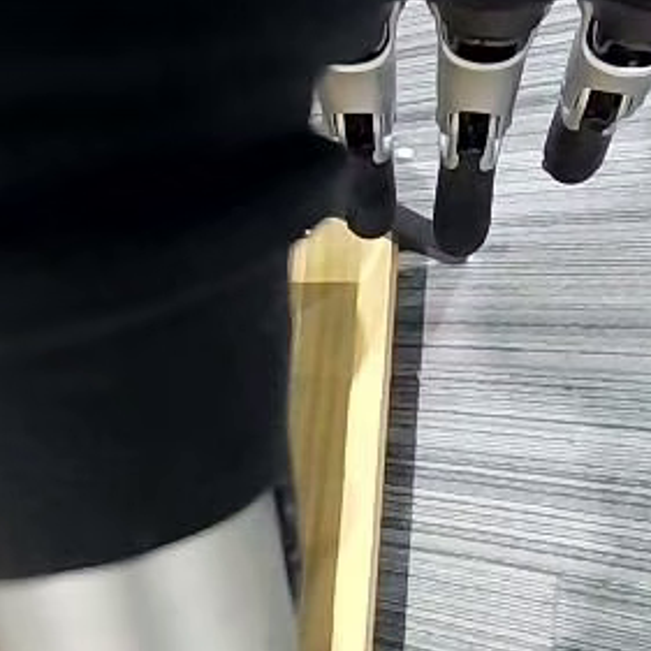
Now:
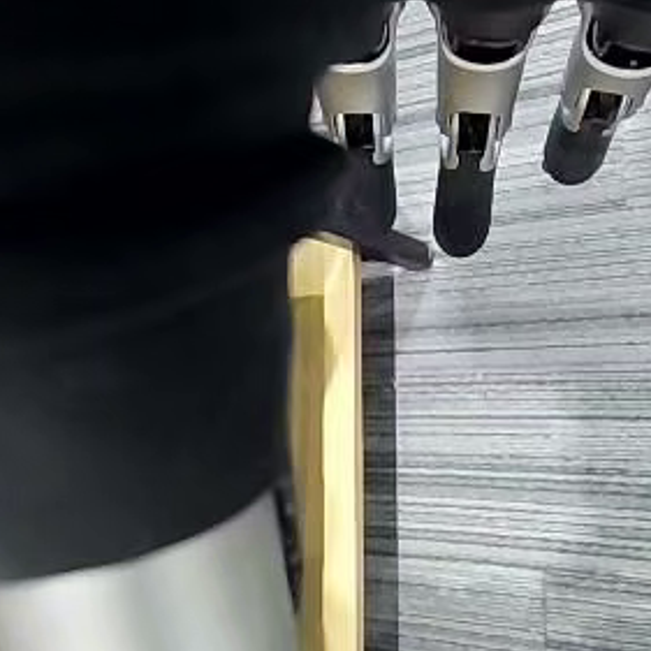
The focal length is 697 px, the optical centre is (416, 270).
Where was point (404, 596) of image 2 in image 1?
[413, 589]
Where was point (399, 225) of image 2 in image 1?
hidden
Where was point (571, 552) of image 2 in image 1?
[585, 560]
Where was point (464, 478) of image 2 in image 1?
[483, 476]
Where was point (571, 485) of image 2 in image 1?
[591, 492]
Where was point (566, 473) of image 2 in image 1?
[587, 480]
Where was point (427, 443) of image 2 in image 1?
[447, 439]
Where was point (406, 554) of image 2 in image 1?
[419, 548]
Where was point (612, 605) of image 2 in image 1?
[624, 616]
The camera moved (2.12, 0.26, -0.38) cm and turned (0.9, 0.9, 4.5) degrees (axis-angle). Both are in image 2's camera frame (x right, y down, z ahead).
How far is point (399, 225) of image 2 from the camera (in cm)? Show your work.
In image 1: hidden, so can't triangulate
Estimated depth ≈ 68.3 cm
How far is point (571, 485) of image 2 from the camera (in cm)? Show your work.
In image 1: (591, 492)
Lens distortion: small
With the camera's turn undone = (591, 492) rotated by (-0.9, -0.9, -4.5) degrees = (598, 489)
Disparity in x = 598 − 571 = 27 px
Pixels from centre = 598 − 416 = 182 px
Depth = (focal length × move right − pixels from centre × move ahead) ÷ disparity = (697 × 2.12 − 182 × (-0.38)) ÷ 27 = (1477.64 − (-69.16)) ÷ 27 = 1546.8 ÷ 27 = 57.3 cm
